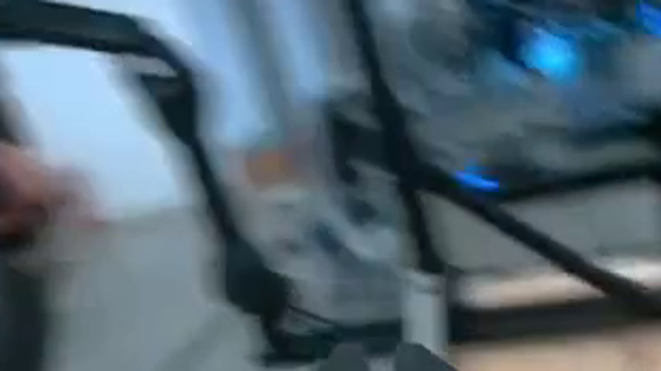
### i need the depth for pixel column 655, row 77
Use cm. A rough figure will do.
122 centimeters

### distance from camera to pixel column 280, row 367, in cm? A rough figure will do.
92 centimeters

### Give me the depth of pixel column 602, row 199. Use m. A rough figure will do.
1.13 meters

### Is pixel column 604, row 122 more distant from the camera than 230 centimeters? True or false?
false

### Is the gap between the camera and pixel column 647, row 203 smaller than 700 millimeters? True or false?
false

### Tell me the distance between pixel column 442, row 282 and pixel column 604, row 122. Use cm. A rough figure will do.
61 centimeters

